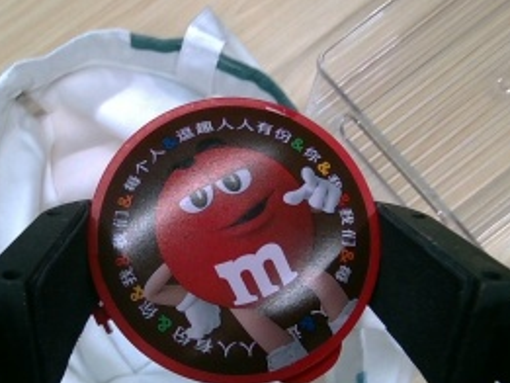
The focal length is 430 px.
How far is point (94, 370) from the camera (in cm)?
29.9
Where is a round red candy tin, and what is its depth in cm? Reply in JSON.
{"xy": [233, 233], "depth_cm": 9.1}
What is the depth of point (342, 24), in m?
0.323
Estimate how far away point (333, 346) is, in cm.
8.9
